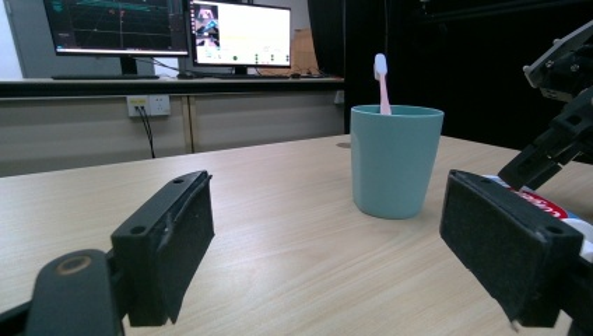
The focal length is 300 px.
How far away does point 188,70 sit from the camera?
1772mm

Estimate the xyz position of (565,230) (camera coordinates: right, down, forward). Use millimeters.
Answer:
(53, 12, 60)

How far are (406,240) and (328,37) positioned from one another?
79.96 inches

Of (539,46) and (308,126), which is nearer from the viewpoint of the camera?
(539,46)

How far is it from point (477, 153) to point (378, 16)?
112.2 centimetres

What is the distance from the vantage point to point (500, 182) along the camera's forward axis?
335 millimetres

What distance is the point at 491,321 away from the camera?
17.4cm

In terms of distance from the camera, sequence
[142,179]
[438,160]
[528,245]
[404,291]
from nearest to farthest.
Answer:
[528,245] < [404,291] < [142,179] < [438,160]

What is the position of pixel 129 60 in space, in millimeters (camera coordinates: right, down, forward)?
(-899, -577, 1619)

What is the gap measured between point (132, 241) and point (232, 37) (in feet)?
6.095

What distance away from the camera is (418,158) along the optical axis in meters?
0.270

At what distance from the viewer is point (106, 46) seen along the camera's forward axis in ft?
4.880

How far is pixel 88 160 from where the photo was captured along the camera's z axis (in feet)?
4.128

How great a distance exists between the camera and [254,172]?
423 millimetres

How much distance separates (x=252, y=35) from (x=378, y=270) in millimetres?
1792

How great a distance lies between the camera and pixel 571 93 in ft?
0.957

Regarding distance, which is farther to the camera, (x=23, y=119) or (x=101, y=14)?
(x=101, y=14)

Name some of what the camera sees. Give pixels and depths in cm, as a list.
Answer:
- pink toothbrush (382,84): 34.4 cm
- teal cup (396,161): 27.0 cm
